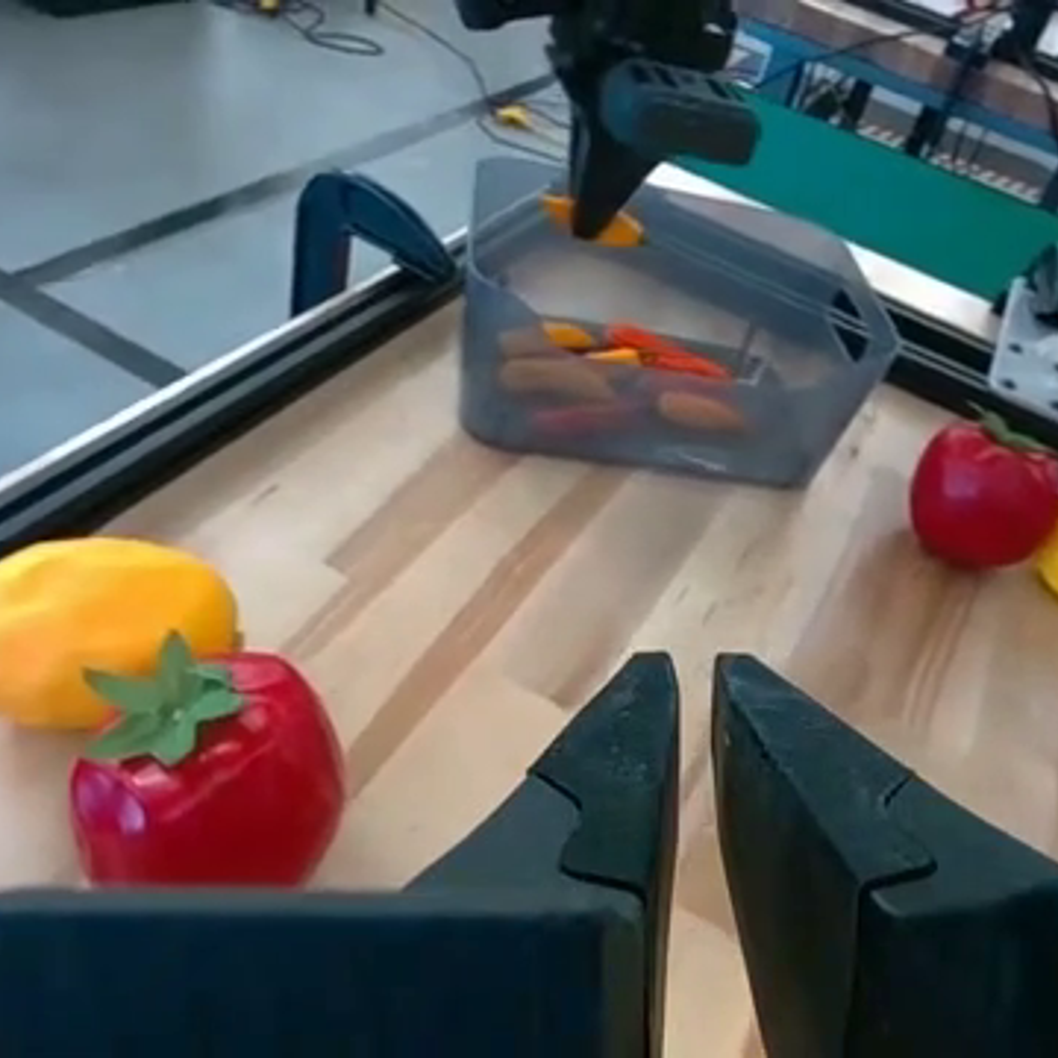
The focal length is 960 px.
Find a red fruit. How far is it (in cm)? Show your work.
Position in the image: (207, 777)
Edges: (84, 758), (342, 763)
Size in pixels = √((342 - 84)² + (763 - 758)²) = 258 px
Physical size ≈ 5.9 cm
Distance from the camera = focal length · physical size / size in pixels = 960 · 5.9 / 258 = 22.0 cm
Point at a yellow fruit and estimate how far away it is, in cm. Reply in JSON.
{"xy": [74, 606], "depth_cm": 25.4}
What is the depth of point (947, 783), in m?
0.351
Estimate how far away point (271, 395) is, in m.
0.409
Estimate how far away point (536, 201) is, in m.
0.504
